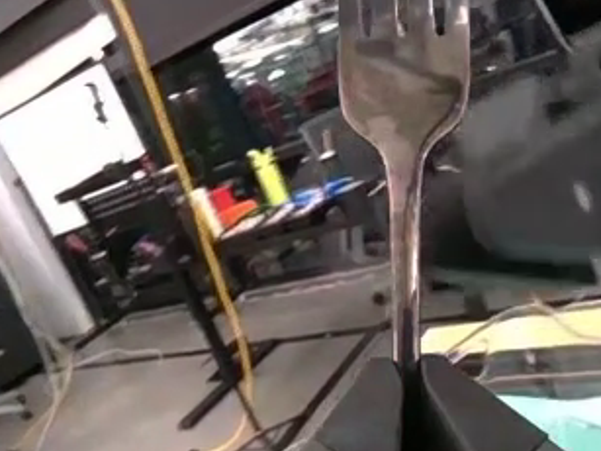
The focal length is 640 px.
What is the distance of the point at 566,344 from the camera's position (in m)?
0.60

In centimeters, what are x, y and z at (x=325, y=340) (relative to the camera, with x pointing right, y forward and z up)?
(13.1, 311.5, -57.0)

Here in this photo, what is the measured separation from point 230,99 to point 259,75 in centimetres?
23.2

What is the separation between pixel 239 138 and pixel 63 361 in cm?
204.1

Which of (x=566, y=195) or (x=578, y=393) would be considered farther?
(x=578, y=393)

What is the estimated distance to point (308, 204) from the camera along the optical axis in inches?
86.12

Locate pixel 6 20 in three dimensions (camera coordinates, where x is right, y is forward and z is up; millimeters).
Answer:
(-1741, 3987, 1212)

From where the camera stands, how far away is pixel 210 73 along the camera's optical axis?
3.85 meters

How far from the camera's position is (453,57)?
110 mm

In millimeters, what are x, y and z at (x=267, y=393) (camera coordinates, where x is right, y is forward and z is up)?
(-146, 2825, -755)

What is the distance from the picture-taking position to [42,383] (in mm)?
4367

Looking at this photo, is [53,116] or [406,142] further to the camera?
[53,116]

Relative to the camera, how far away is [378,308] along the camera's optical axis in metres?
3.20

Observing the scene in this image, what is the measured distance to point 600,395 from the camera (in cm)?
51.1

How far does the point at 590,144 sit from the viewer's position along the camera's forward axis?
11.7 cm

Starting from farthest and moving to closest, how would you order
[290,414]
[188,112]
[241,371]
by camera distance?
[188,112] > [241,371] > [290,414]

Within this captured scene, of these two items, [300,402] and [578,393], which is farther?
[300,402]

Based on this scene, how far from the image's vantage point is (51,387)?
13.896 ft

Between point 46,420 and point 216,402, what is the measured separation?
1333 millimetres

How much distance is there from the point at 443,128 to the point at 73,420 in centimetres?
377.9

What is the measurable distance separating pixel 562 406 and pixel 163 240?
6.473 ft

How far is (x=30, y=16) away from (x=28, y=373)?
2191 millimetres

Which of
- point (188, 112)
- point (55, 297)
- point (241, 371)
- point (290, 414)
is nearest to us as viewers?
point (290, 414)
